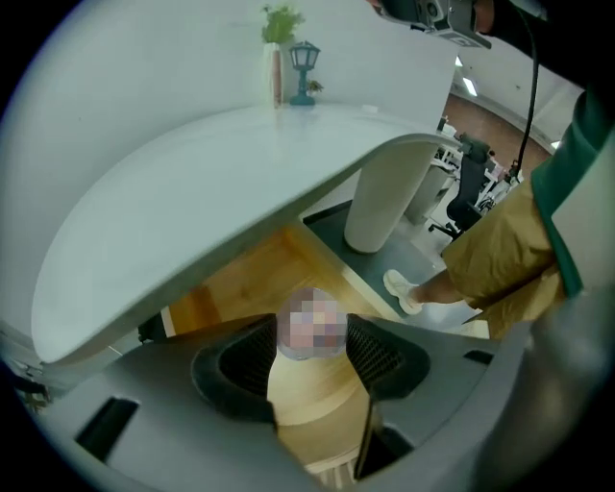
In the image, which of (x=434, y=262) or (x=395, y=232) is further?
(x=434, y=262)

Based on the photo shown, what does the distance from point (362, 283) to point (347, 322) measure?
6.4 centimetres

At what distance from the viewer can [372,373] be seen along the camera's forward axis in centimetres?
6.2

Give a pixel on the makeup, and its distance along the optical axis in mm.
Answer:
[311, 327], 93 mm

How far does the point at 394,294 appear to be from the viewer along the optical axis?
0.81 meters

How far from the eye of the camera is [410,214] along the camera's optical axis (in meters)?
1.48

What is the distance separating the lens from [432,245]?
135.5 cm

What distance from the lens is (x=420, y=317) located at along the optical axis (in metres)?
0.79

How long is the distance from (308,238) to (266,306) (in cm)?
13.6

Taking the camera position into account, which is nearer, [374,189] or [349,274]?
[349,274]

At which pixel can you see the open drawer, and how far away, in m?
[236,287], 0.234 m

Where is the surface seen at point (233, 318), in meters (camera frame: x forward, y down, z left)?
(0.209, 0.122, 0.127)

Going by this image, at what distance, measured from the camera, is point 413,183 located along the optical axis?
482mm

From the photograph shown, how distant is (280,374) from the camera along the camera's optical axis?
174 mm

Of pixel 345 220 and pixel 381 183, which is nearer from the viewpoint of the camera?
pixel 381 183

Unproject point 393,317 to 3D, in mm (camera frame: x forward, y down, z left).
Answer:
(129, 75, -86)

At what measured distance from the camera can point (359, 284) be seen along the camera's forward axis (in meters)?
0.15

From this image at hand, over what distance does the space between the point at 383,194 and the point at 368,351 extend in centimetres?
62.6

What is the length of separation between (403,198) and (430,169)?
103.6cm

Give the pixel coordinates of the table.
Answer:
(191, 191)
